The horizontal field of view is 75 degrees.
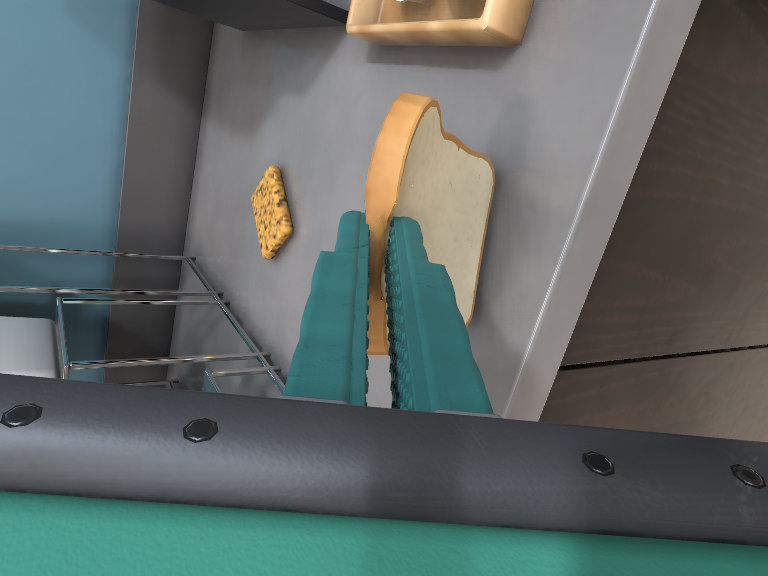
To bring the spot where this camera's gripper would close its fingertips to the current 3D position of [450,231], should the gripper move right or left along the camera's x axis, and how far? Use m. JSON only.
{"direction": "right", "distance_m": 0.037}

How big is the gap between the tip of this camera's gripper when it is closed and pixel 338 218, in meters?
0.223

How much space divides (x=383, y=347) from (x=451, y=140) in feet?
0.339

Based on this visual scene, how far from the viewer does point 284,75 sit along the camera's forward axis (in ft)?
1.710

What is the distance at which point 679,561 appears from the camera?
0.061m

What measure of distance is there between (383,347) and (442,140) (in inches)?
3.84

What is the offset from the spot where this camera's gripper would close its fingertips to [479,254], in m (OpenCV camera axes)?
(0.057, 0.000, 0.075)

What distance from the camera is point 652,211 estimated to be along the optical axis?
1.062 ft

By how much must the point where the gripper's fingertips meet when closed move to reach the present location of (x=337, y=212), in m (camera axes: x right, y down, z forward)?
(-0.037, -0.045, 0.218)

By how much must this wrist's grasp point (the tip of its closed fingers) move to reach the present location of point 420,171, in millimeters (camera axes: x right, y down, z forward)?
(19, -31, 9)

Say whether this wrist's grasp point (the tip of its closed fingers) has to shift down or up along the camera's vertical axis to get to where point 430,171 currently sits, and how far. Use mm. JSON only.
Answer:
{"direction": "up", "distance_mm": 33}

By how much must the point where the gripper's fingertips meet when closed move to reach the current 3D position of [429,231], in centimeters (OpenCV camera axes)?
(2.5, -0.8, 3.3)

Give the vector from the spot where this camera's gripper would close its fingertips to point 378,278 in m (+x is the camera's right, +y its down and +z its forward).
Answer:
(0.001, 0.016, -0.013)

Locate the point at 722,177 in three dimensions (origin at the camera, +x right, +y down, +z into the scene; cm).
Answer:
(24.3, -7.9, 35.8)

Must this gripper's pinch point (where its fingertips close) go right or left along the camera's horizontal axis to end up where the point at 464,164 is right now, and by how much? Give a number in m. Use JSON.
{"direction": "right", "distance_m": 0.043}

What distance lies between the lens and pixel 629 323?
0.365m

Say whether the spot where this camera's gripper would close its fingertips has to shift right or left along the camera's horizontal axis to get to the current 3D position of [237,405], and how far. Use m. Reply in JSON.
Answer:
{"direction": "left", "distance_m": 0.020}

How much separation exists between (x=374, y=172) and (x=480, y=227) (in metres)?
0.106

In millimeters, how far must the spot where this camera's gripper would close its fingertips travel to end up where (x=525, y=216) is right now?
100

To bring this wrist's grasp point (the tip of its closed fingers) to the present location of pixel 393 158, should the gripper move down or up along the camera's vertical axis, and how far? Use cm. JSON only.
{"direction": "up", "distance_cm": 3.0}
